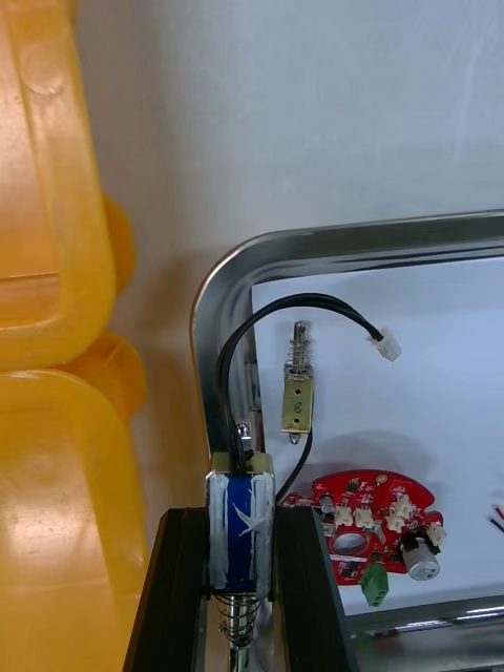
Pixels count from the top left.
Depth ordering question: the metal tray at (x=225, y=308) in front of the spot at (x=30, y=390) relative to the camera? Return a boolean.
False
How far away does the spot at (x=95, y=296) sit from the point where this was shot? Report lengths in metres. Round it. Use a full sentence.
Looking through the camera, the spot at (x=95, y=296) is about 0.12 m away.
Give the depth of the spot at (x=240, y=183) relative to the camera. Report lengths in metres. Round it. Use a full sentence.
The camera sees the spot at (x=240, y=183) at a depth of 0.18 m.
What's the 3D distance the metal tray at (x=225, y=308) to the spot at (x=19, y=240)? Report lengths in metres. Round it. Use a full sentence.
A string stretched from the metal tray at (x=225, y=308) to the spot at (x=19, y=240) would measure 0.10 m.
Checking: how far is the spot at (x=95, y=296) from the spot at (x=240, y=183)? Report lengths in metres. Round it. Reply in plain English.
Straight-line distance, the spot at (x=95, y=296) to the spot at (x=240, y=183): 0.09 m.
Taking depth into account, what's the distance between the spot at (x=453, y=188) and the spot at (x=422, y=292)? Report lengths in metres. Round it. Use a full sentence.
The estimated distance from the spot at (x=422, y=292) to the spot at (x=453, y=188) is 0.05 m.
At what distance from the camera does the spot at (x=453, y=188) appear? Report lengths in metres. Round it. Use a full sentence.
The range from the camera to the spot at (x=453, y=188) is 0.18 m.
